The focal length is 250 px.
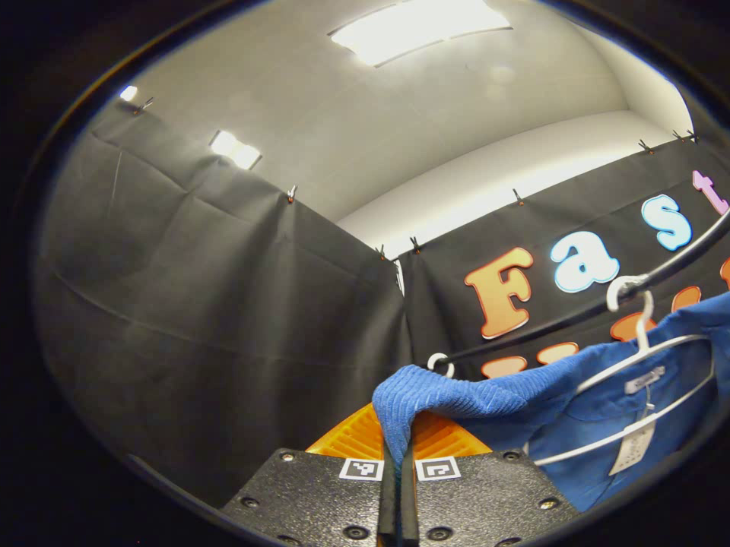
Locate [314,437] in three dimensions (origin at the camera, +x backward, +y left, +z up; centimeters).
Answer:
(-49.0, 15.4, -48.3)

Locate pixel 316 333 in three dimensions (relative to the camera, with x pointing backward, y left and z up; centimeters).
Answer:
(-68.7, 14.6, -19.9)

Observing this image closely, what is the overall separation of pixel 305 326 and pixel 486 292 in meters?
0.666

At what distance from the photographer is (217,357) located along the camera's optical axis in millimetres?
435

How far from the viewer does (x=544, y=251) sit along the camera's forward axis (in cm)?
70.1

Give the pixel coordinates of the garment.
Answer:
(615, 363)

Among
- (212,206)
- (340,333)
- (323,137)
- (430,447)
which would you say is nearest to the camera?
(430,447)

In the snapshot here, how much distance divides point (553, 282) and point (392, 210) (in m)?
1.545

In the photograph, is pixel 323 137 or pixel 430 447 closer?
pixel 430 447

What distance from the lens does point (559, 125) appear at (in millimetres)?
1188

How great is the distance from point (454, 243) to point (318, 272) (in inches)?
25.65

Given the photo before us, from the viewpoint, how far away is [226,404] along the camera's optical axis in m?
0.391

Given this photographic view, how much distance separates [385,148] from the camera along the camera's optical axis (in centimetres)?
167.2

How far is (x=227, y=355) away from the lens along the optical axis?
18.03 inches

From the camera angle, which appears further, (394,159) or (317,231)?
(394,159)

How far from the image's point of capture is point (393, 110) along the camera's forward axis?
132.5 centimetres

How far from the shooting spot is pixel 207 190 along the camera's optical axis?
54.2cm

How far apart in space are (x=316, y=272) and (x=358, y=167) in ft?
4.701
